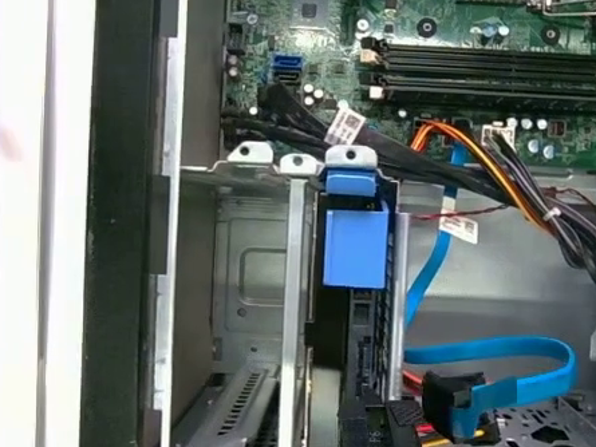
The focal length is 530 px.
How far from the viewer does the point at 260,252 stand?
1.110 feet

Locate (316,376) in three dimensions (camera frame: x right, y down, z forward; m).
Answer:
(0.007, 0.054, 0.188)

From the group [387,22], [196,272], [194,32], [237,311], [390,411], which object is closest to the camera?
[390,411]

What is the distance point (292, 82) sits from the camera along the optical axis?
31.6 cm

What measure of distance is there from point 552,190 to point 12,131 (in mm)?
345

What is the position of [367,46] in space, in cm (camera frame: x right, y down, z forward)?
(4.0, -10.1, 29.8)

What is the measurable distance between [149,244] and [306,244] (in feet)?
0.169

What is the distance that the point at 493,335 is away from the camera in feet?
1.094

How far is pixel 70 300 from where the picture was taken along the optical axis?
356 mm

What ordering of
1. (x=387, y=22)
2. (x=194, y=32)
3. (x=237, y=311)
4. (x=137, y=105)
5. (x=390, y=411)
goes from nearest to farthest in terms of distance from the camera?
(x=390, y=411) < (x=137, y=105) < (x=194, y=32) < (x=387, y=22) < (x=237, y=311)

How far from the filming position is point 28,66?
355 millimetres

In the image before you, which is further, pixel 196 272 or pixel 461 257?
pixel 461 257

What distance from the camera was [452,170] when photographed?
25.9 centimetres

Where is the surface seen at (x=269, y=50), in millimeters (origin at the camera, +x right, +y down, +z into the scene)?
(-17, -104, 321)

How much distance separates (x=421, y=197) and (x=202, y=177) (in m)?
0.116

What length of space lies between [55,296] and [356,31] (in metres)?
0.255

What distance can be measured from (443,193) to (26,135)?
268 millimetres

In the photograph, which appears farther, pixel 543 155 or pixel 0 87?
pixel 0 87

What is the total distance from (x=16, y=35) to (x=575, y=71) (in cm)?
35.0

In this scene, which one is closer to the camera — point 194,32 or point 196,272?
point 194,32

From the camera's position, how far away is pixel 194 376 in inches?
11.23

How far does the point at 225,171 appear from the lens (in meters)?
0.202

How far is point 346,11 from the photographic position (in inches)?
12.52
